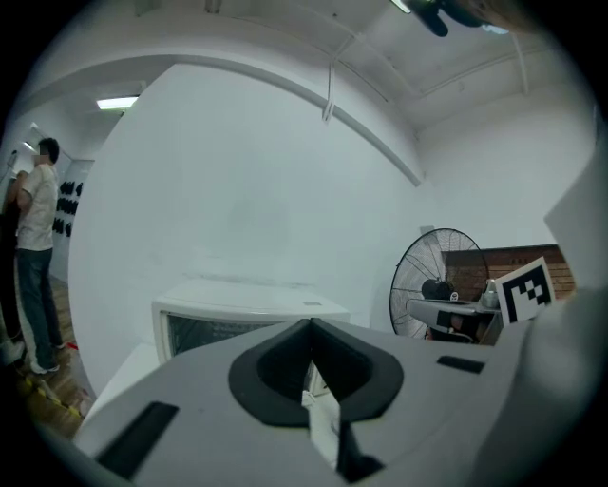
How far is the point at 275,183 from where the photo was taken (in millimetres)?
553

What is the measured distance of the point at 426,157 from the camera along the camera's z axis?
1276 mm

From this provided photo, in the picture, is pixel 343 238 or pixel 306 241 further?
pixel 343 238

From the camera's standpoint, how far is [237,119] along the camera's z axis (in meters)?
0.480

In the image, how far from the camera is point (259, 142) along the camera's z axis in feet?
1.726

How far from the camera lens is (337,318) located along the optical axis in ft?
1.006

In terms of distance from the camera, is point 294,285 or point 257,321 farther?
point 294,285

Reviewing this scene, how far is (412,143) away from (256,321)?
2235 mm

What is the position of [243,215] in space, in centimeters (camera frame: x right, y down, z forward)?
(-22.3, -10.8, 49.1)

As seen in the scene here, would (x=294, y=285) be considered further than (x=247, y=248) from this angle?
Yes

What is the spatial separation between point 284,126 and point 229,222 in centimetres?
54.0

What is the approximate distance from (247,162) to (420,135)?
2.264 meters

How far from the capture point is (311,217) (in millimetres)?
616

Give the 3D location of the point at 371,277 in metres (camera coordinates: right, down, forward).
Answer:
(0.386, 0.186, 0.775)

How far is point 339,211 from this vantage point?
2.276 ft

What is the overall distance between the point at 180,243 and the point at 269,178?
0.407 metres

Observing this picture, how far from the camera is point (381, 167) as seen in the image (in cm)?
92.4

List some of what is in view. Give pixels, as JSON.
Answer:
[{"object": "ceiling light", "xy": [116, 101]}]
